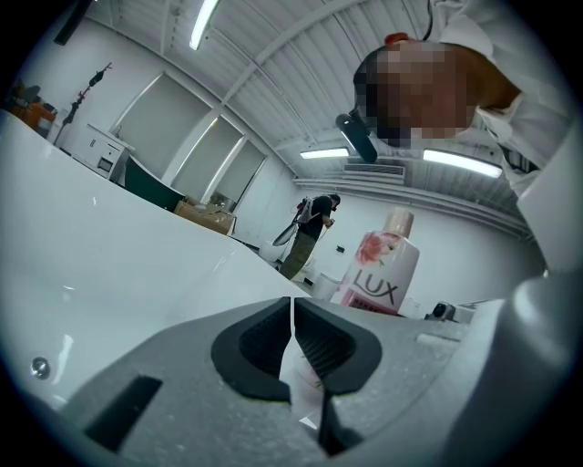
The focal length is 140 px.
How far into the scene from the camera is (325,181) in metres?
3.47

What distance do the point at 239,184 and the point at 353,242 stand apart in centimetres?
326.3

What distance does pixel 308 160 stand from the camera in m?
3.52

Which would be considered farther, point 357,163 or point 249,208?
point 249,208

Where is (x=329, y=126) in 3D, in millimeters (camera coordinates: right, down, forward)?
(713, -1996, 2195)

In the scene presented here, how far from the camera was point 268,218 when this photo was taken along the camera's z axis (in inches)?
165.88

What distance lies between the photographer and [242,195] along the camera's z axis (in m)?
3.57

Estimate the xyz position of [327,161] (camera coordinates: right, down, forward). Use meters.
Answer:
(0.906, -1.759, 3.218)

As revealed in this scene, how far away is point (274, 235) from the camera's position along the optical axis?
4502mm

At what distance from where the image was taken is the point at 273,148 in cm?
337.5

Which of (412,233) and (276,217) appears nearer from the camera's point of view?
(412,233)

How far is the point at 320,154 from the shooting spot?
2.65 m

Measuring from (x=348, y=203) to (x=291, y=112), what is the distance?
2.49m

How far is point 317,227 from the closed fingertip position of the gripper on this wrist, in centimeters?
183.3

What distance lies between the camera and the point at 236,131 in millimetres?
2948

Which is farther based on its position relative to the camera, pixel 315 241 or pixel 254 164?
pixel 254 164

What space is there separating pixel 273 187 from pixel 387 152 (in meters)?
3.09

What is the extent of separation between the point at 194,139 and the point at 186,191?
48.70 inches

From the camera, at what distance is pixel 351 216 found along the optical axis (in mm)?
3188

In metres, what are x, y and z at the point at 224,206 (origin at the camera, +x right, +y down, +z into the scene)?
(-1.806, -0.654, 3.434)

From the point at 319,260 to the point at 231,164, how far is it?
330.4 cm

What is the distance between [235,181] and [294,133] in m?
1.92

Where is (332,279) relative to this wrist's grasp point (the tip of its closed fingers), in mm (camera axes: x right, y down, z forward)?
(691, 777, 2100)

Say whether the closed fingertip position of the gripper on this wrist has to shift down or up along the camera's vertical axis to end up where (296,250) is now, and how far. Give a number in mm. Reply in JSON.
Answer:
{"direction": "down", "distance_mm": 220}

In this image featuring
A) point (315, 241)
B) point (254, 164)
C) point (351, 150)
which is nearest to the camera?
point (315, 241)

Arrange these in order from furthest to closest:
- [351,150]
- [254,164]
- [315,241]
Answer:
[254,164] > [351,150] > [315,241]

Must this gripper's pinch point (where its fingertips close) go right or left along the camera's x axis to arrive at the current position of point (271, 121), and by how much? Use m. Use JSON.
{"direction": "left", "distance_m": 0.496}
